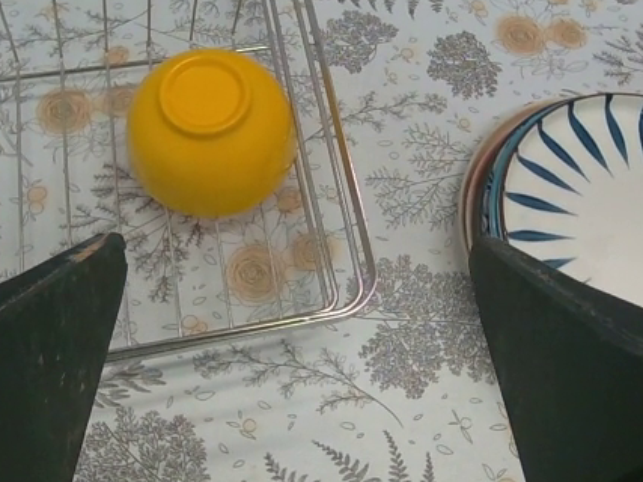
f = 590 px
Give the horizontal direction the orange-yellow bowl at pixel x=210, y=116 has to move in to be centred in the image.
right

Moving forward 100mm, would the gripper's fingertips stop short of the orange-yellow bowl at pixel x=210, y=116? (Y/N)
Y

